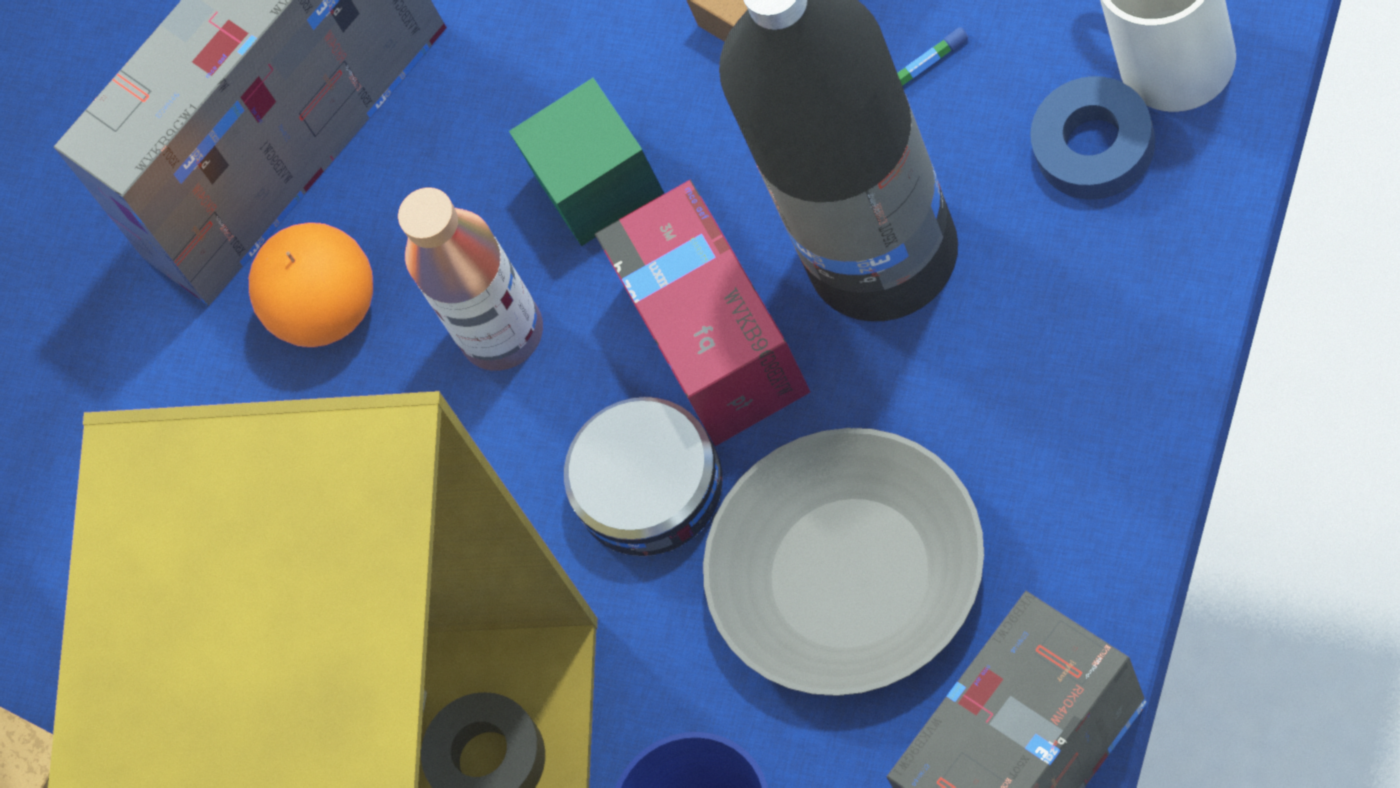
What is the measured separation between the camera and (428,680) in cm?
227.1

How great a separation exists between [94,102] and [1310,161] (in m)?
1.288

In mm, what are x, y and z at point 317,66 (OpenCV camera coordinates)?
(-221, -189, 2355)

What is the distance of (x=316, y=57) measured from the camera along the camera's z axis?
7.706 ft

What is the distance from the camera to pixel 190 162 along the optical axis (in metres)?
2.306

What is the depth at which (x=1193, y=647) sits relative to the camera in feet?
10.307

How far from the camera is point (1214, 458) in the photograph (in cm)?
223.4

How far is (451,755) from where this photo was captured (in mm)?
2231

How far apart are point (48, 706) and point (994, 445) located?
55.8 centimetres

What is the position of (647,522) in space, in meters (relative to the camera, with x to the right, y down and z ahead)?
(-0.029, 0.071, 2.248)

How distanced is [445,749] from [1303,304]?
1207 mm

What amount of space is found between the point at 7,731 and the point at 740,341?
1.528 ft

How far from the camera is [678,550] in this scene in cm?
227.6

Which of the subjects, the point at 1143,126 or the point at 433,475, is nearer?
the point at 433,475

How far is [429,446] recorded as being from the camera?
197.3cm

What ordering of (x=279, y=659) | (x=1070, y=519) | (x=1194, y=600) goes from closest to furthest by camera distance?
(x=279, y=659) < (x=1070, y=519) < (x=1194, y=600)

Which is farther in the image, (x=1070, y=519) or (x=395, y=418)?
(x=1070, y=519)
